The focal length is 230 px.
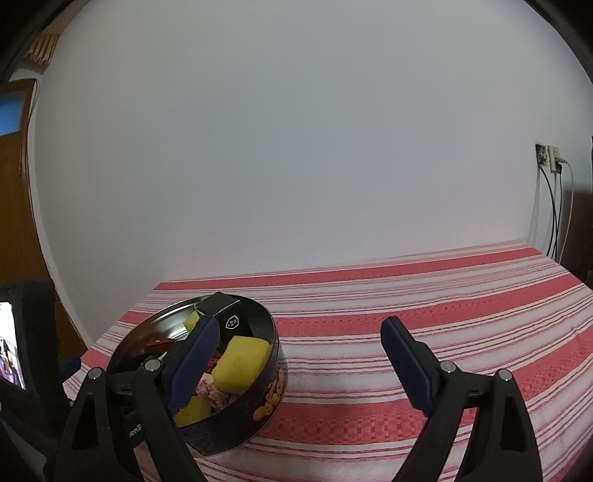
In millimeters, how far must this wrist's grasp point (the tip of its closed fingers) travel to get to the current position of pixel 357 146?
437

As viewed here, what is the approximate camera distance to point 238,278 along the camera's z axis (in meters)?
0.602

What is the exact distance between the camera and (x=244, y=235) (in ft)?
1.822

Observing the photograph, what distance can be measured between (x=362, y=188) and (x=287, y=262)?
0.255m

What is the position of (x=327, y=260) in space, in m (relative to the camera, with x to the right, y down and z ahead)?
(0.069, 0.000, 0.562)

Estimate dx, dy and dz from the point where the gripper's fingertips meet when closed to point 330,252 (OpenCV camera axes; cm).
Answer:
(7.5, -5.6, 42.3)

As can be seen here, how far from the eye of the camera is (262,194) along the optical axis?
1.674ft

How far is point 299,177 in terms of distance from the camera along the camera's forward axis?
0.487 m

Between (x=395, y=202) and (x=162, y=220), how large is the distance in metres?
0.610

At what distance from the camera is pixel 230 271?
600 millimetres

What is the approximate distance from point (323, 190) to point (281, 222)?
0.406 ft

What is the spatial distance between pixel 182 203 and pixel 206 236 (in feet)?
0.367

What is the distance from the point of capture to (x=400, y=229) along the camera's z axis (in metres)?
0.512

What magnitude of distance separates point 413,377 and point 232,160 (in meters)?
0.530

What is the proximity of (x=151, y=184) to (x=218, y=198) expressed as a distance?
223mm

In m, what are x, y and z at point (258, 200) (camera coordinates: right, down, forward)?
(-0.093, -0.138, 0.517)

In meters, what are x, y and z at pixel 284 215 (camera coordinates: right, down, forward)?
(-0.032, -0.104, 0.526)

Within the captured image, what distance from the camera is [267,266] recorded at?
0.582 m

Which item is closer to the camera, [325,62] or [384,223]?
[325,62]

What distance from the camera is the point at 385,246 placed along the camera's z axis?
21.01 inches

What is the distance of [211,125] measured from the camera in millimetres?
446

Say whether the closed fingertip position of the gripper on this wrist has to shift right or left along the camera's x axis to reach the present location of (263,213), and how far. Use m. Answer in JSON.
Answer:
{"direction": "left", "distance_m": 0.083}

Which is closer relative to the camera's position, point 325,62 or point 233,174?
point 325,62
